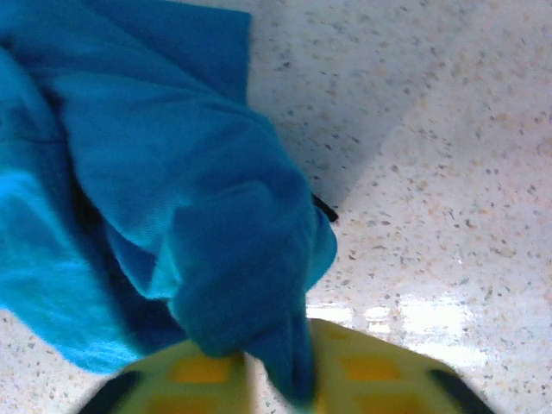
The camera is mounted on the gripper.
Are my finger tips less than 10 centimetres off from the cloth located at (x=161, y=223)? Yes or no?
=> Yes.
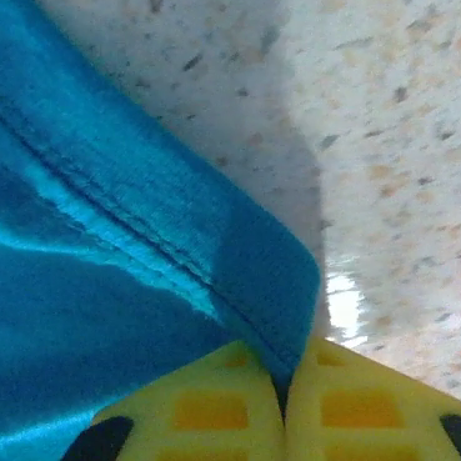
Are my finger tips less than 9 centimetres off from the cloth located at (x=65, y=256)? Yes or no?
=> Yes.
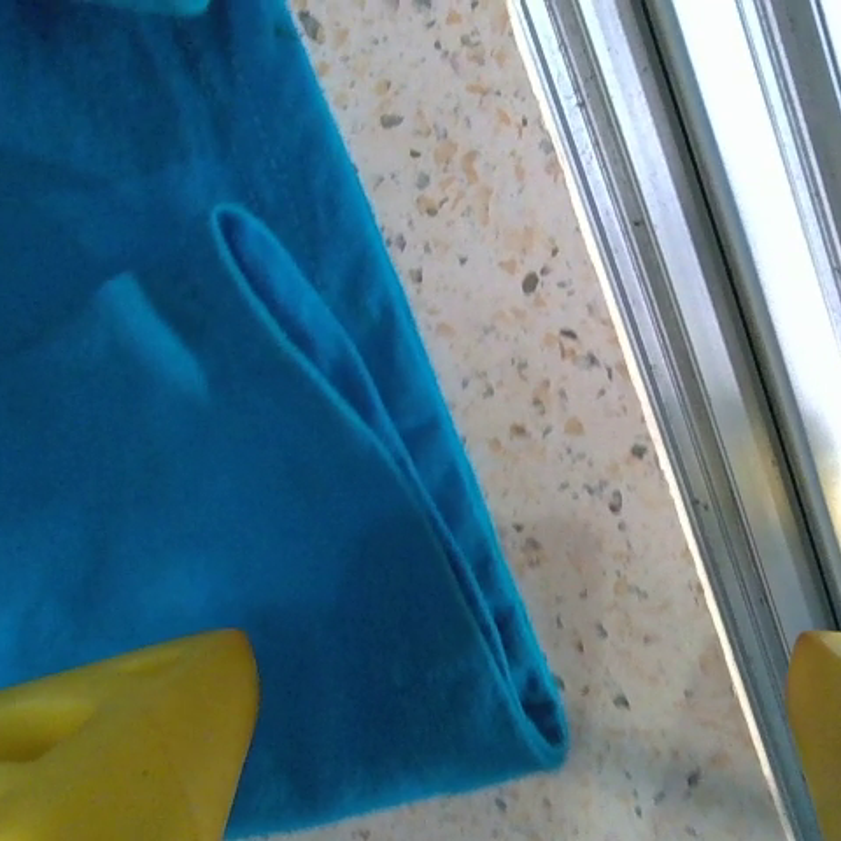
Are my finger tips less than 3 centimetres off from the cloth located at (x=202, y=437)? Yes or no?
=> No.
